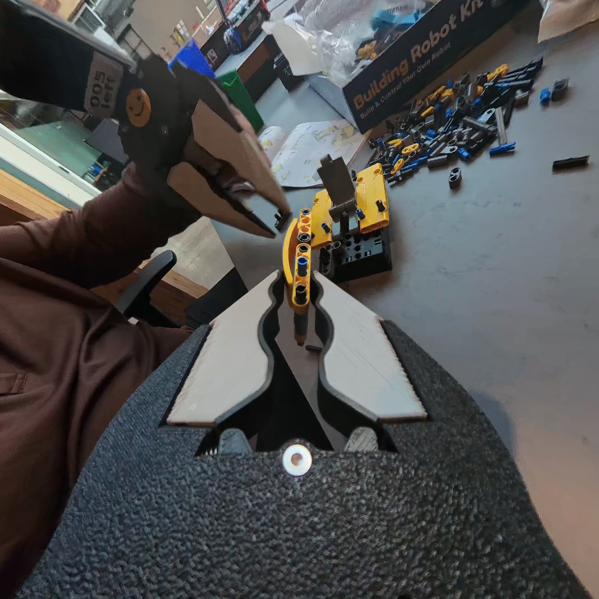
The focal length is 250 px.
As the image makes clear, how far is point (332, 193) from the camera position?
0.754ft

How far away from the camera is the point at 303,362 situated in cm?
21.4

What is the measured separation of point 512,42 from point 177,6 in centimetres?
702.6

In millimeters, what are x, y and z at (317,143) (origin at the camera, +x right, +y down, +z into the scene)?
(27, -229, 368)

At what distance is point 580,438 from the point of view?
112mm

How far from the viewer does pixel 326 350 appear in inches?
3.57

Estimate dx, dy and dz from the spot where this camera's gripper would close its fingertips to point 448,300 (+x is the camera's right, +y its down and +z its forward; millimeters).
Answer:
(102, 15, 19)

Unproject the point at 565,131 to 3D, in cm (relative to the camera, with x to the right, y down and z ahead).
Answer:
(18.9, -11.9, 17.8)

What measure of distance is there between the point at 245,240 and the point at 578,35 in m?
0.374

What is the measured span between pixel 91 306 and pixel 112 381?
15.2 cm

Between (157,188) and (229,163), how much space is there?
0.071 metres

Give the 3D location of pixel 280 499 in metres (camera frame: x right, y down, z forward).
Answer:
(-0.004, 0.037, 0.046)

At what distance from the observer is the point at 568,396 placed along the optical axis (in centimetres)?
12.0

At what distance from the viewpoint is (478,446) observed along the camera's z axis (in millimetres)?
58

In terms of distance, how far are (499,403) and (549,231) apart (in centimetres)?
11.2

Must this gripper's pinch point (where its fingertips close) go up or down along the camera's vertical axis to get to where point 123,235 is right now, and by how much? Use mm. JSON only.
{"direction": "up", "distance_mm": 80}

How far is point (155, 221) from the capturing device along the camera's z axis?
1.156ft

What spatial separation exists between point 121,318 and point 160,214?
217 mm

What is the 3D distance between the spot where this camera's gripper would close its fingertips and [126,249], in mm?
370

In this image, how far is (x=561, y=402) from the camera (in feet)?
0.396

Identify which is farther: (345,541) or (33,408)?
(33,408)

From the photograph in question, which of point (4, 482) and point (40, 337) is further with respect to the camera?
point (40, 337)

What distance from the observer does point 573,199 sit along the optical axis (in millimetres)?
157

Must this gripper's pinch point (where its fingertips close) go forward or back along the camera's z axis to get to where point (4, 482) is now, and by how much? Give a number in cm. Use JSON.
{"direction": "forward", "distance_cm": 7.5}

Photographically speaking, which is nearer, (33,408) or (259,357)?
(259,357)

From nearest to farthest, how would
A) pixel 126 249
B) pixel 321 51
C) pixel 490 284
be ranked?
pixel 490 284 < pixel 321 51 < pixel 126 249

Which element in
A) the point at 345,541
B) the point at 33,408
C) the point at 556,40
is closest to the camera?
the point at 345,541
